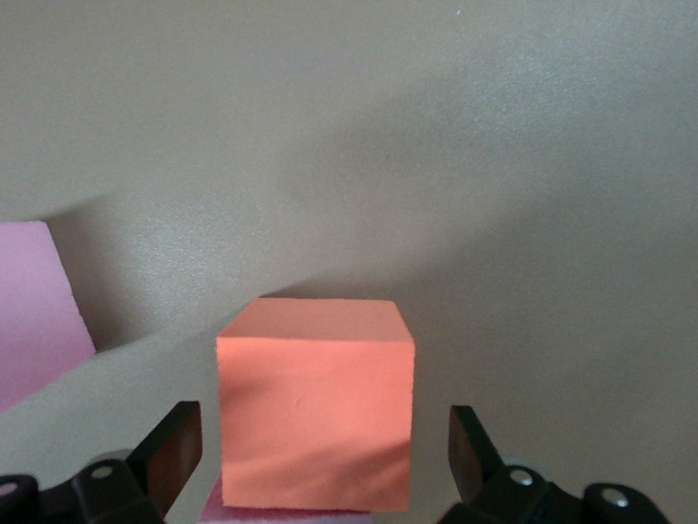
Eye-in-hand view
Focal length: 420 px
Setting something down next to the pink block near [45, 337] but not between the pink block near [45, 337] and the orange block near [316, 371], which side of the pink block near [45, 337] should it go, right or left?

left

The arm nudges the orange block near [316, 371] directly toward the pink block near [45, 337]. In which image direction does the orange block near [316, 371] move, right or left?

left

